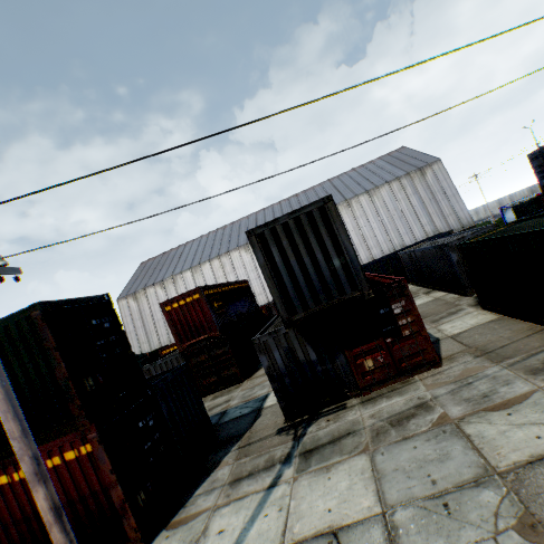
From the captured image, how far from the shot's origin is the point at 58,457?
8.37 m

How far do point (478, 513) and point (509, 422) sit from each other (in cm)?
242

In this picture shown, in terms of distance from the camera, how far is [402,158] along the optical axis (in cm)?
5172

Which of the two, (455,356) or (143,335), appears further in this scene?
(143,335)

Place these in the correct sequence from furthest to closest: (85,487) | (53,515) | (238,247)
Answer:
(238,247)
(85,487)
(53,515)

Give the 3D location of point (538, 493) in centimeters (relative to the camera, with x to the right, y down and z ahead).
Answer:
(390, 323, 488)

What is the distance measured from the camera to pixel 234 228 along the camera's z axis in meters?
57.5

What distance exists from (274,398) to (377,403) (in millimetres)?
5825

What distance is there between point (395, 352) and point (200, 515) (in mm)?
6930

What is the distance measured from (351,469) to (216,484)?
4.08 m

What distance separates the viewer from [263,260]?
9.95 meters

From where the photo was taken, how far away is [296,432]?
10570 millimetres

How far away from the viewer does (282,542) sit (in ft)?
20.6

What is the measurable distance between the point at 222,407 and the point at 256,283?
102ft

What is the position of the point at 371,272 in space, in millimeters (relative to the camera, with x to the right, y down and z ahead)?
(9070, 28, 31887)

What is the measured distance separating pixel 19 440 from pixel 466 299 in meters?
18.1

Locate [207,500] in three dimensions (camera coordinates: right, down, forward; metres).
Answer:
(-1.60, 5.73, 8.91)

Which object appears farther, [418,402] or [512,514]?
[418,402]

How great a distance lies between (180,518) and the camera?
863cm

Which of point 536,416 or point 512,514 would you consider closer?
point 512,514

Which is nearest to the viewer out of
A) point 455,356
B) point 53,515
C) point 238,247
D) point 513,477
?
point 53,515

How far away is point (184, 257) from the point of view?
55.4 m

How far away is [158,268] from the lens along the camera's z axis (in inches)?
2218
